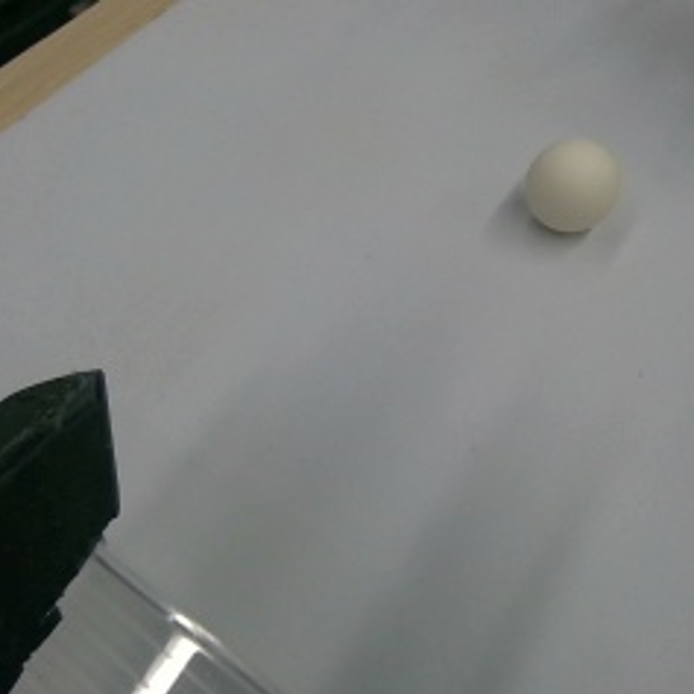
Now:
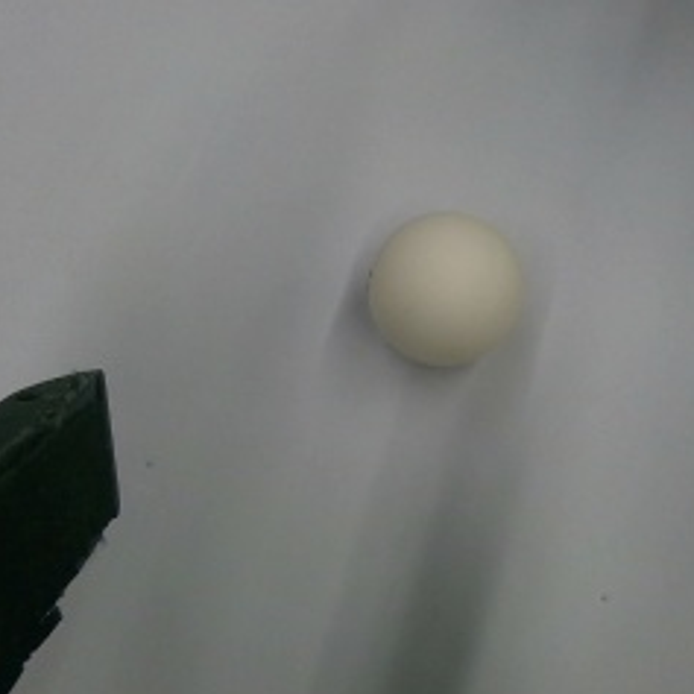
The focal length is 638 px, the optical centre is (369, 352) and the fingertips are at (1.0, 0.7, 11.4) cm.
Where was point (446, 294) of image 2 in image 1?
[573, 175]
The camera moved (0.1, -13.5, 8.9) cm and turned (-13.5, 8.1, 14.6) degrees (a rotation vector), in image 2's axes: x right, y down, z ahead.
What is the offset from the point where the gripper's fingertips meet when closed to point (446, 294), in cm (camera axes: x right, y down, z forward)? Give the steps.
In image 1: (573, 175)
Lens distortion: small
Corrected for the turn = (573, 175) rotated by (13.5, -8.1, -14.6) degrees = (420, -31)
Parallax in y = -31 - 294 = -325 px
Pixels from centre = -31 - 352 = -383 px
Depth = (focal length × move down - pixels from centre × move ahead) / parallax = (638 × (-13.5) - (-383) × 8.9) / (-325) = (-8613 - (-3408.7)) / (-325) = -5204.3 / (-325) = 16.0 cm
Right of the camera = (x - centre x) × depth / focal length = (446 - 369) × 16.0 / 638 = 1.9 cm
Down from the camera = (y - centre y) × depth / focal length = (294 - 352) × 16.0 / 638 = -1.5 cm
From the fingertips = (right, down, depth) - fingertips = (1.9, -1.5, 16.0) - (1.0, 0.7, 11.4) = (0.9, -2.2, 4.6) cm
Would closing now pinch that exact spot? no
